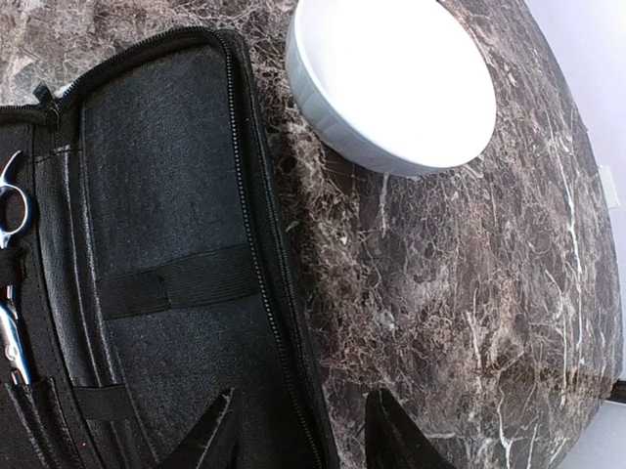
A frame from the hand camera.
Q: If I add a logo on one half, which half keeps it off the part of the black case located at x=161, y=312, right or left?
A: right
Q: To hide the part of the black case located at x=161, y=312, which half of the photo should you cover, the left or right?
A: left
